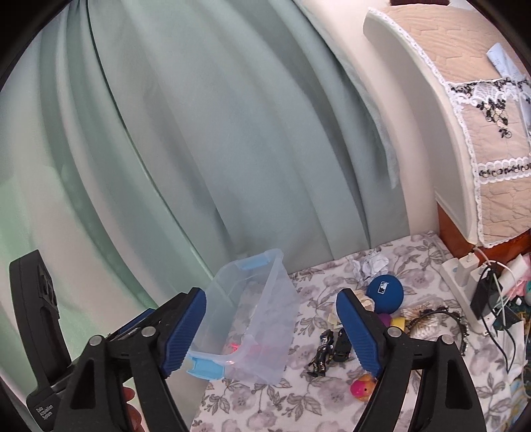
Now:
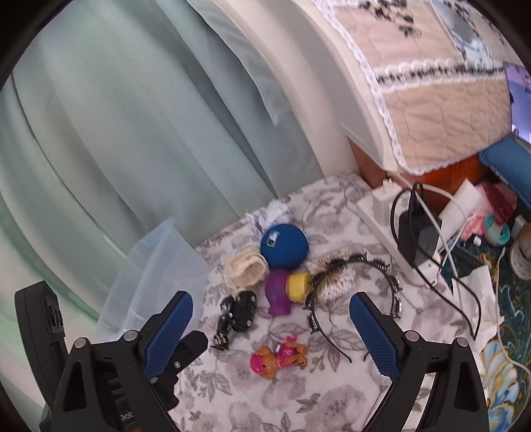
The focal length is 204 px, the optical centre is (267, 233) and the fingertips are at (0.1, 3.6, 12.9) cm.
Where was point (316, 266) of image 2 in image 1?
[411, 313]
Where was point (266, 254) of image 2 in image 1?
[375, 299]
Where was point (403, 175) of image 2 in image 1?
[480, 248]
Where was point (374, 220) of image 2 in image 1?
[454, 280]
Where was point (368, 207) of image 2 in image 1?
[450, 269]
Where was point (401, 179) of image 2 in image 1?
[480, 252]
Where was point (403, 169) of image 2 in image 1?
[481, 243]
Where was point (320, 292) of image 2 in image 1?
[413, 334]
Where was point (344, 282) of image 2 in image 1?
[431, 327]
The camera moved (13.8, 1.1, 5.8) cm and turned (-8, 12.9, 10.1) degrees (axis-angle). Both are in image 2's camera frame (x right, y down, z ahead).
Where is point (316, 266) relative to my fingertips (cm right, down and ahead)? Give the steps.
In image 1: (411, 313)
Lens distortion: too large to triangulate
Estimated depth ≈ 29.7 cm
Right of the camera ≈ 7.4 cm
Down from the camera ≈ 4.9 cm
From the fingertips = (right, down, depth) - fingertips = (7.4, 4.9, 29.7) - (0.1, 3.6, 12.9) = (7.3, 1.3, 16.8) cm
Would closing now pinch that exact spot? no
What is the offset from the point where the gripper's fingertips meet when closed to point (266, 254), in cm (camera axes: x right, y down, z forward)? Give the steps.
In image 1: (375, 299)
Lens distortion: too large to triangulate
Estimated depth ≈ 31.7 cm
Right of the camera = (x - centre x) · depth / focal length = (266 - 267) · 31.7 / 204 = -0.2 cm
Down from the camera = (y - centre y) · depth / focal length = (254 - 233) · 31.7 / 204 = 3.3 cm
From the fingertips = (right, down, depth) - fingertips = (-0.2, 3.3, 31.7) - (0.1, 3.6, 12.9) = (-0.3, -0.3, 18.8) cm
Would closing now pinch that exact spot? no
